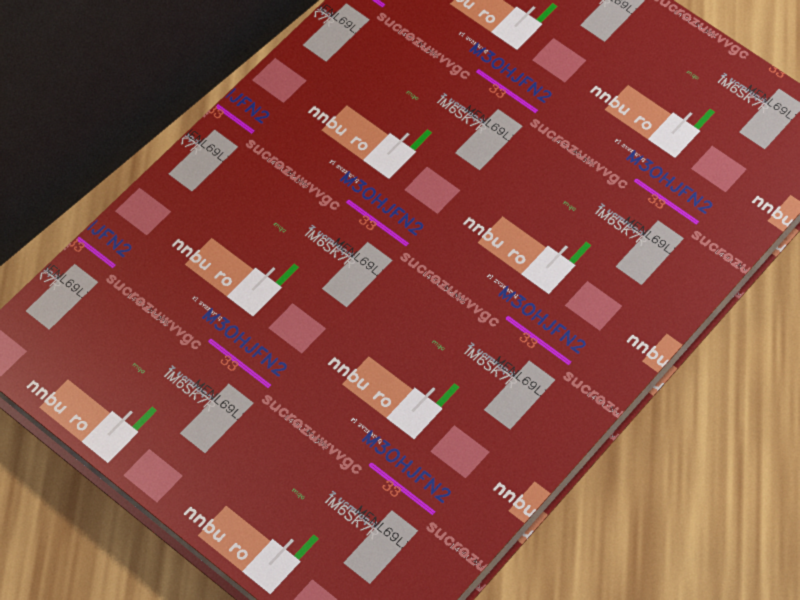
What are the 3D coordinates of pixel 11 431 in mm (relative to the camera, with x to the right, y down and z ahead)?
(-98, 33, 602)

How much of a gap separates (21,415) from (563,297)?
0.460 feet

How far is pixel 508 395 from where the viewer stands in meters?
0.59

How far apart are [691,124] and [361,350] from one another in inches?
4.30

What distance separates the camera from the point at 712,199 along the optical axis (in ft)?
2.03

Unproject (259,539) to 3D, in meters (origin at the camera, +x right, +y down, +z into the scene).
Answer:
(-0.034, 0.057, 0.573)

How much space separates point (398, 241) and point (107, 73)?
0.09m

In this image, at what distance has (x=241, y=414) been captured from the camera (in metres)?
0.59

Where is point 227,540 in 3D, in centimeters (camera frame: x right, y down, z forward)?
(-4.1, 5.8, 57.2)

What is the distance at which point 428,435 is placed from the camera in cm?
58.6

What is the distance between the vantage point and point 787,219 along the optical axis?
0.61 metres

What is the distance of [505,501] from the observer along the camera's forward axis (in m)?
0.58

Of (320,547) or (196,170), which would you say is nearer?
(320,547)

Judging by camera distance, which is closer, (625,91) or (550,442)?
(550,442)

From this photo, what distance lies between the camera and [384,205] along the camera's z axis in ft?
2.02

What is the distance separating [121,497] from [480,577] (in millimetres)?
91

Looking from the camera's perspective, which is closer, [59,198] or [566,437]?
[566,437]

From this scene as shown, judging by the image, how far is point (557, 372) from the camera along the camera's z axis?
0.59 metres

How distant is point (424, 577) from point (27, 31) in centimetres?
16.0

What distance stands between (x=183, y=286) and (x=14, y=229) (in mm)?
49

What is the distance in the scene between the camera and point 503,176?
2.038 feet
